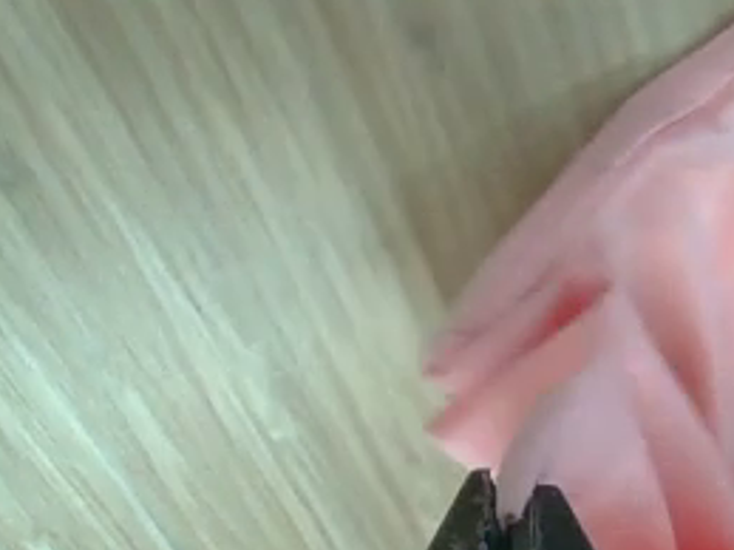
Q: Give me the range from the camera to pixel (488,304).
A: About 20.9 cm
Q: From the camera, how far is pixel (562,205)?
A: About 20.0 cm
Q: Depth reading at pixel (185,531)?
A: About 22.0 cm
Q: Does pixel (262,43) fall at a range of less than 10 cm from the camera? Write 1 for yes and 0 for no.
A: 0
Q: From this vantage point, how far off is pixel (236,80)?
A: About 18.3 cm
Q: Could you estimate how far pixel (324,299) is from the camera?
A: About 20.3 cm
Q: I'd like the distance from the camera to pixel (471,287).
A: About 20.7 cm
